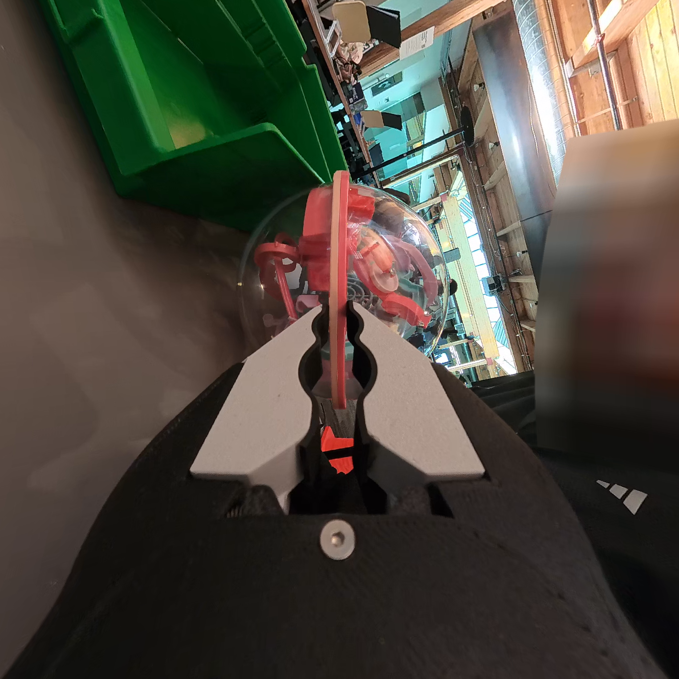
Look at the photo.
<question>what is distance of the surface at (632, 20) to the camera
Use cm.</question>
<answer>Estimated at 267.8 centimetres.</answer>
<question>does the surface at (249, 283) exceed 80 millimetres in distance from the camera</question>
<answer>yes</answer>
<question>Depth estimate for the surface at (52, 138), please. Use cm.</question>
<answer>The surface at (52, 138) sits about 14.2 centimetres away.</answer>
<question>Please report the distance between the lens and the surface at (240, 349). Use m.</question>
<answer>Depth: 0.236 metres.</answer>
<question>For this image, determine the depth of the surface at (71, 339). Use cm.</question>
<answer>Its depth is about 12.7 centimetres.</answer>
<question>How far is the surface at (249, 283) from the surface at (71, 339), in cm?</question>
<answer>Around 8.4 centimetres, point to point.</answer>
